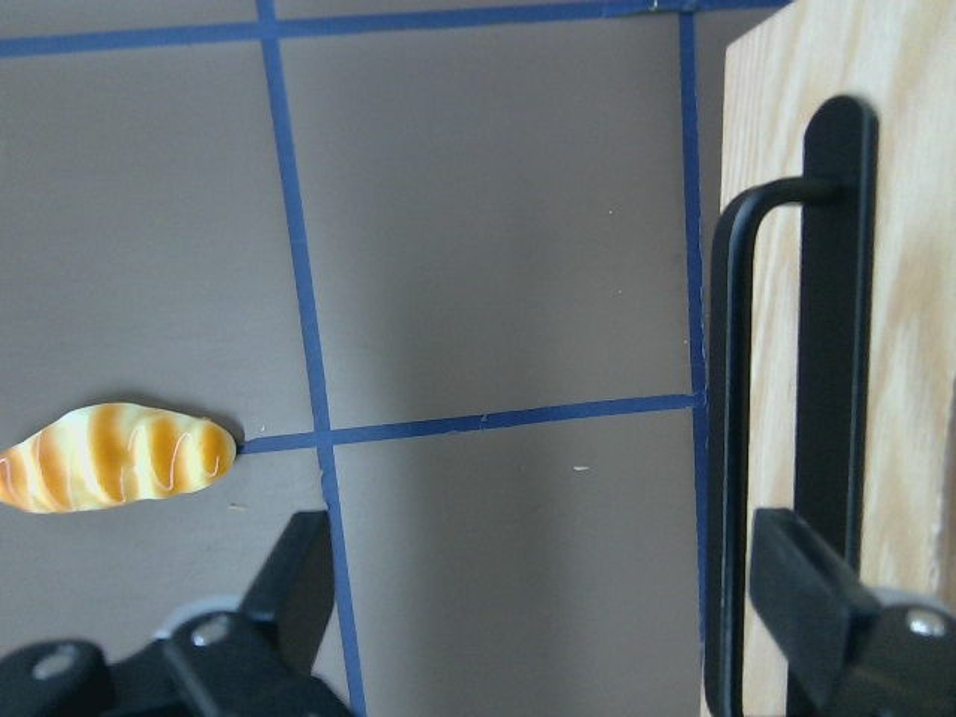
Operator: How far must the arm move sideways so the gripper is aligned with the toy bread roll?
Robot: For the toy bread roll: 0.228m to the left.
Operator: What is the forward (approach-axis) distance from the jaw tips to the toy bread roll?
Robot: Roughly 0.214m ahead of the tips.
